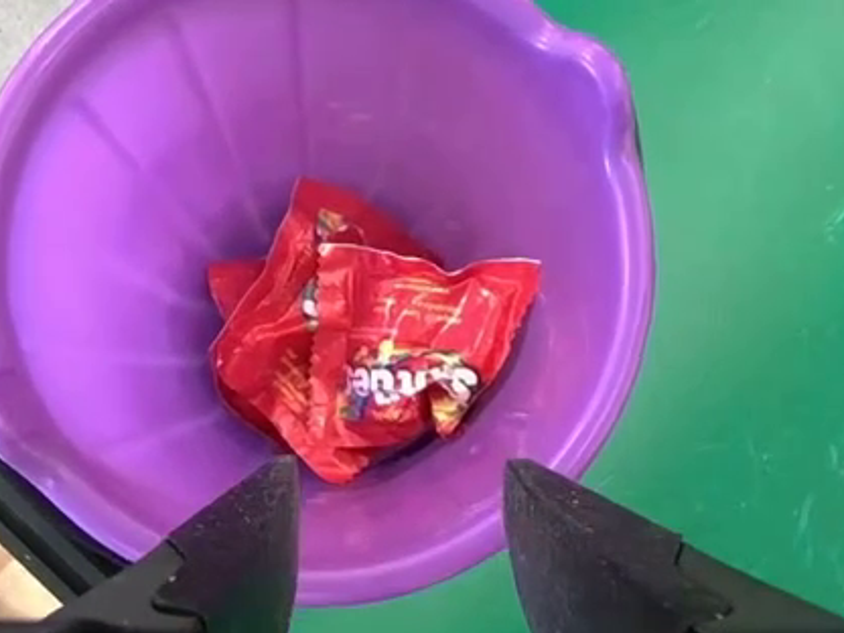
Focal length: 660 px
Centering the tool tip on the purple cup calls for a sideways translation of 0.8 inches right.
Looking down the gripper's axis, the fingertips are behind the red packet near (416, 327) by 4.3 inches.
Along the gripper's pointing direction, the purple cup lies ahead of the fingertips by 4.6 inches.
